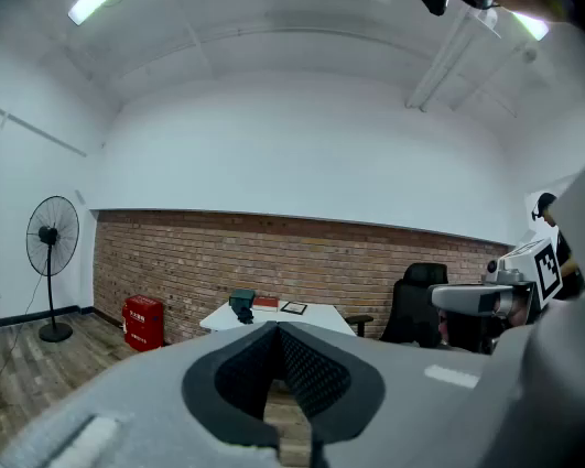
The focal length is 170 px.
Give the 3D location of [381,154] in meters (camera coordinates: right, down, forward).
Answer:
(0.757, -0.667, 1.273)

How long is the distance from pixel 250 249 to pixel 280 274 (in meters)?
0.323

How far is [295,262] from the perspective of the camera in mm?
1327

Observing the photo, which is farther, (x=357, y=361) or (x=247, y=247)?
(x=247, y=247)

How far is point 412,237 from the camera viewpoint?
135.9 cm

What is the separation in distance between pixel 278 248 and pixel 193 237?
785mm

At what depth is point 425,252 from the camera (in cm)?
134.4

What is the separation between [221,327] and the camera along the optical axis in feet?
2.281

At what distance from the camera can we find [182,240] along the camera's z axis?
134.0 centimetres

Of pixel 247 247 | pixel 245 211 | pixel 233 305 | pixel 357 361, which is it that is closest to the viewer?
pixel 357 361

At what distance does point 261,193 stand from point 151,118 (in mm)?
1805

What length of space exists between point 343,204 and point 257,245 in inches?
29.54

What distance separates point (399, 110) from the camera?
4.310 ft

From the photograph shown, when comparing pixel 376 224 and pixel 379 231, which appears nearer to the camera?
pixel 376 224

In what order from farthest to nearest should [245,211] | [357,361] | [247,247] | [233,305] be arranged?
[247,247] > [245,211] > [233,305] > [357,361]

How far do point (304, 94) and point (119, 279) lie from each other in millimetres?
2799

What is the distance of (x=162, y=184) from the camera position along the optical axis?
1.259 metres

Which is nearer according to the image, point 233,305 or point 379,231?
point 233,305

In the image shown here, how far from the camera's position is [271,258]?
132.9cm

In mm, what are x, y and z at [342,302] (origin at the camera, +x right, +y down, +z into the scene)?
(415, 555, 1288)

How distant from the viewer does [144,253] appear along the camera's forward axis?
131.9 cm

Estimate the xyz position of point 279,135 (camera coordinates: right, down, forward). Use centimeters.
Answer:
(-9.6, -82.7, 129.3)

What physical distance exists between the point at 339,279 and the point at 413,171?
112.9 cm
